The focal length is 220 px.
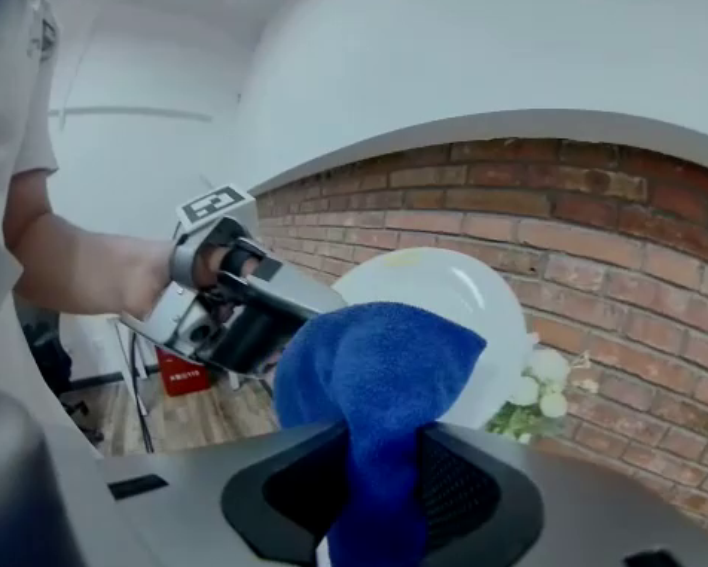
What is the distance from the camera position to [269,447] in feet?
0.202

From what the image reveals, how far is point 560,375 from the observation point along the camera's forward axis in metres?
0.213

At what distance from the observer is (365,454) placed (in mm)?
75

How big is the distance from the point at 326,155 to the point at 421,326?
2.200 feet

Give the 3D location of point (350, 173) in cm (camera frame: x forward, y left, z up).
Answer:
(76.1, 1.9, 38.3)

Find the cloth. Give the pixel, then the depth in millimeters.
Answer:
(377,439), 76 millimeters

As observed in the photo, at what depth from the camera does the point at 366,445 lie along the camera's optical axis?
0.248 ft

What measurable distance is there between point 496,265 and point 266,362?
1.463 ft

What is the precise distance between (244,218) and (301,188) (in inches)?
36.94

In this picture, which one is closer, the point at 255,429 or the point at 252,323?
the point at 252,323

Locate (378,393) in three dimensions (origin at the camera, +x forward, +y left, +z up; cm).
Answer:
(8.6, -0.9, -4.6)

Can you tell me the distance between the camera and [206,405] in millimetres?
1420

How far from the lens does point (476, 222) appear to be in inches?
17.34

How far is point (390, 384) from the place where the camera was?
88 millimetres

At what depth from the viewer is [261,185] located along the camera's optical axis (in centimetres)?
109.3

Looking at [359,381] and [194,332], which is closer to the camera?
[359,381]

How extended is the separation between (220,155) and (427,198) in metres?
1.930

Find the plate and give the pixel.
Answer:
(467, 305)

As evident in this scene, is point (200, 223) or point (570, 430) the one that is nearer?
point (200, 223)
